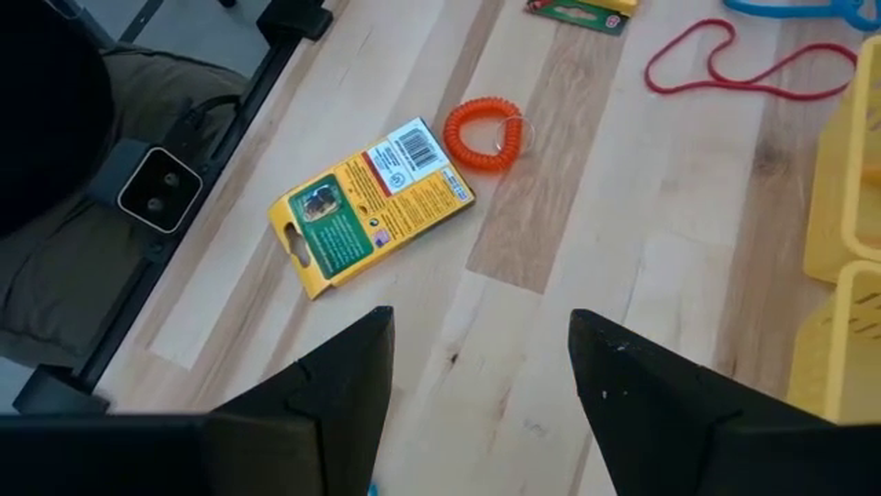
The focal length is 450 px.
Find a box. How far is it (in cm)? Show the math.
Pixel: (347, 218)
Opposite edges: (288, 254), (446, 157)
Apparent size = √((446 − 288)² + (254 − 157)²) = 185 px
Actual size ≈ 11.3 cm
Distance from the camera = focal length × actual size ÷ apparent size = 450 × 11.3 ÷ 185 = 27.5 cm
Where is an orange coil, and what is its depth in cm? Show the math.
Pixel: (490, 108)
Opposite edges: (443, 135), (521, 135)
Apparent size = 521 − 443 = 78 px
Actual size ≈ 4.8 cm
Distance from the camera = focal length × actual size ÷ apparent size = 450 × 4.8 ÷ 78 = 27.7 cm
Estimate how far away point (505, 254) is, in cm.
25.6
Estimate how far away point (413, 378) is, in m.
0.239
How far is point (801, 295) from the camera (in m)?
0.223
